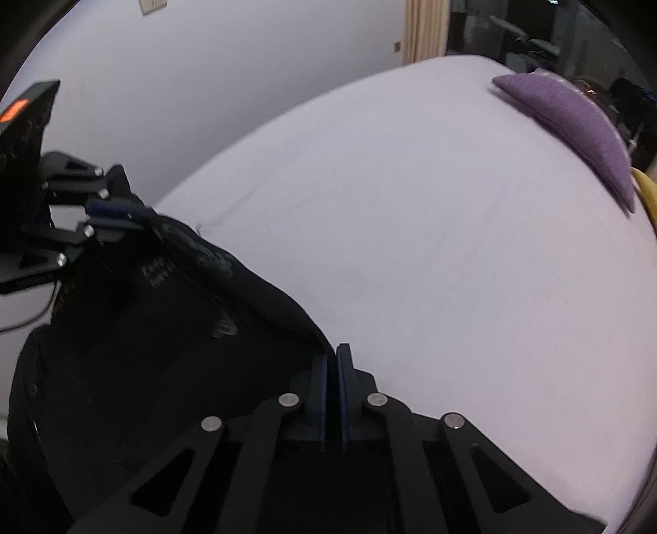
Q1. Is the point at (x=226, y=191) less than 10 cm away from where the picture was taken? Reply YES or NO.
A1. NO.

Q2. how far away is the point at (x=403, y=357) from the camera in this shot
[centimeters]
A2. Approx. 18.9 cm.

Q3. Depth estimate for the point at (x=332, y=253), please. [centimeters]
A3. Approx. 22.7 cm.

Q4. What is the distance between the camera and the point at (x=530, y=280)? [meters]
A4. Approx. 0.205 m.

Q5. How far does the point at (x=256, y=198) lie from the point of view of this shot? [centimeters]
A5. Approx. 25.9 cm.

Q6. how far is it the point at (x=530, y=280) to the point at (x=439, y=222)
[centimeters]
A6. Approx. 11.9 cm.

